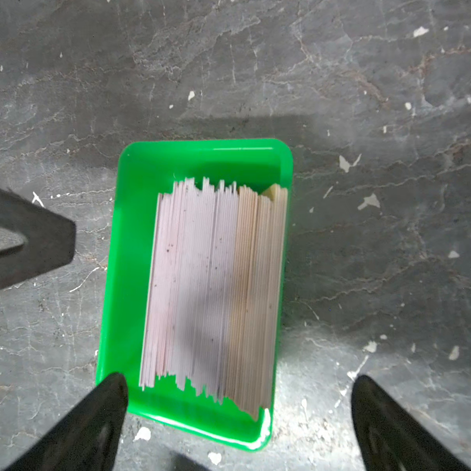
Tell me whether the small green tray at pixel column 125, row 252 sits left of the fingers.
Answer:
yes
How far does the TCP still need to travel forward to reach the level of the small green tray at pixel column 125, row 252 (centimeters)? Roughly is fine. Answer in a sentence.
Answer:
Projected onto the approach axis, the distance from the fingertips to the small green tray at pixel column 125, row 252 comes to 7cm.
